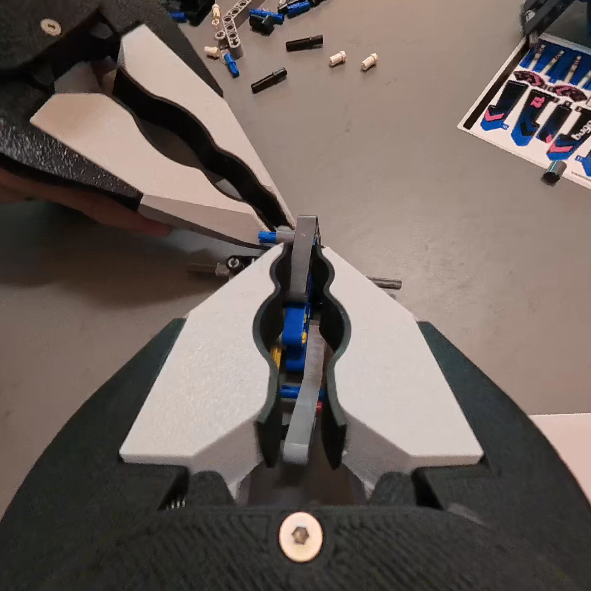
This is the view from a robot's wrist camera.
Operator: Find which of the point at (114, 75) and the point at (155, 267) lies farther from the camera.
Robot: The point at (155, 267).
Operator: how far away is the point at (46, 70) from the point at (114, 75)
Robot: 34 millimetres.
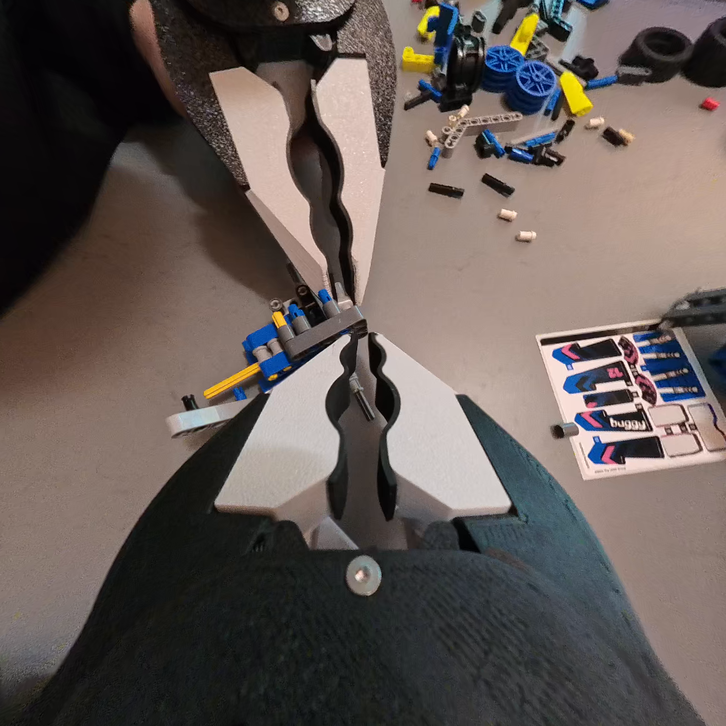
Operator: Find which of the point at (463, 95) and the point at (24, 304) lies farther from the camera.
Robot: The point at (463, 95).
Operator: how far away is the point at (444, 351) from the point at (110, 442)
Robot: 189 millimetres.
